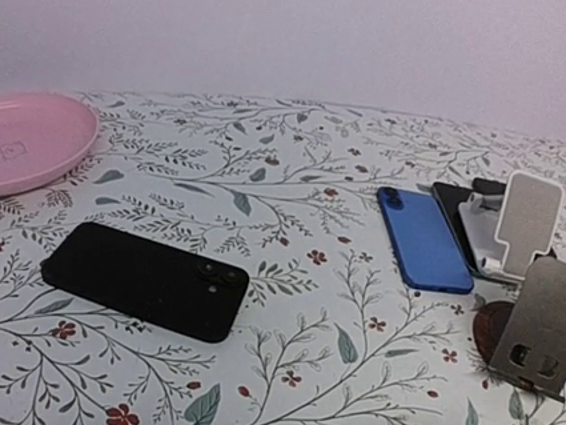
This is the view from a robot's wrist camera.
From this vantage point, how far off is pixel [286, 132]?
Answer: 0.56 m
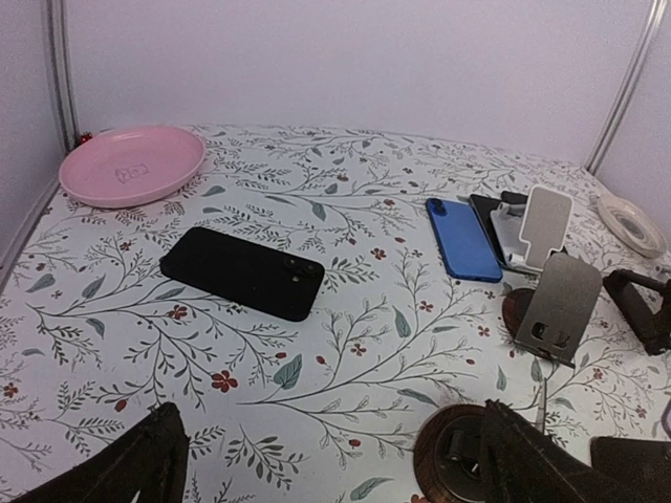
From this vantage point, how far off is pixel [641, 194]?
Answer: 0.65 m
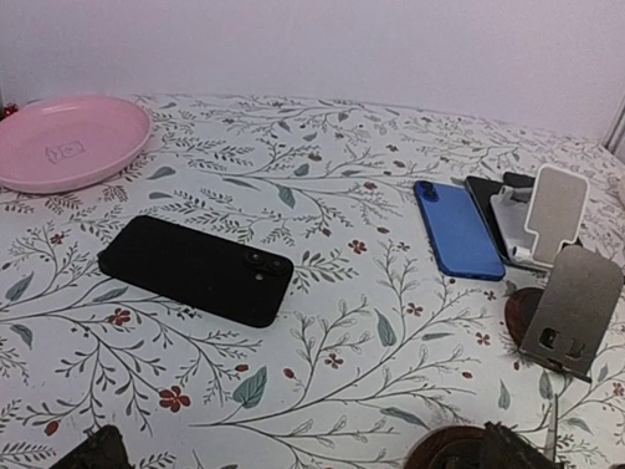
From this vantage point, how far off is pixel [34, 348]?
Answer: 0.24 m
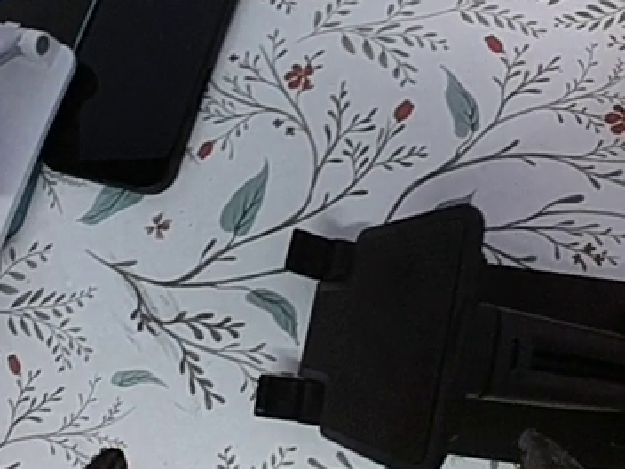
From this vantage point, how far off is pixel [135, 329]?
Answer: 0.24 m
